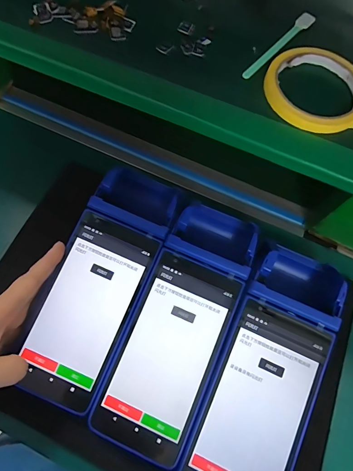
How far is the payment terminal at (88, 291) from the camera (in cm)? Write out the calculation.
Edge pixels: (145, 175), (44, 400)
Real size: about 22.7 cm
Apparent size = sqrt((145 - 44)^2 + (400 - 175)^2) = 247 px
Focal length: about 320 px
Distance = focal length * real size / apparent size = 320 * 22.7 / 247 = 29.4 cm
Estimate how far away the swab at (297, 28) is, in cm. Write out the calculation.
Edge pixels: (245, 79), (311, 14)
Real size: about 9.0 cm
Apparent size = sqrt((311 - 245)^2 + (79 - 14)^2) = 93 px
Distance = focal length * real size / apparent size = 320 * 9.0 / 93 = 31.0 cm
